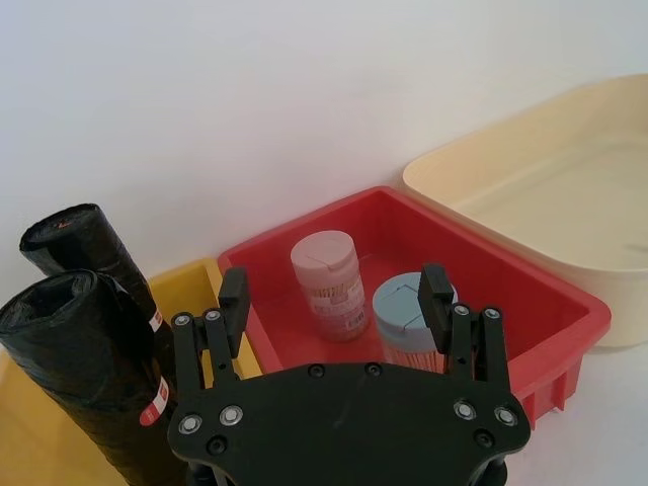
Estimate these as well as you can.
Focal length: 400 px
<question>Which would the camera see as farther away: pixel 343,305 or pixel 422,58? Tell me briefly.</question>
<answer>Pixel 422,58, I'd say.</answer>
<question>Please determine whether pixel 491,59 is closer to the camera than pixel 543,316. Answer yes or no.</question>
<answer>no</answer>
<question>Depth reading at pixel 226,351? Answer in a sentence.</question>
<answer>I'd estimate 14.0 centimeters.</answer>
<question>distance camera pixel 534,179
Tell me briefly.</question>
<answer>Depth: 50.1 centimeters.</answer>
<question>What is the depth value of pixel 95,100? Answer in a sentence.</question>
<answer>That's 28.1 centimeters.</answer>
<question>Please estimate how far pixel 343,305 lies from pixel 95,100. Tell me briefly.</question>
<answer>approx 23.6 centimeters</answer>
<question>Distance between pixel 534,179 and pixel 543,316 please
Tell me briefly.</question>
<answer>Roughly 30.3 centimeters in a straight line.</answer>
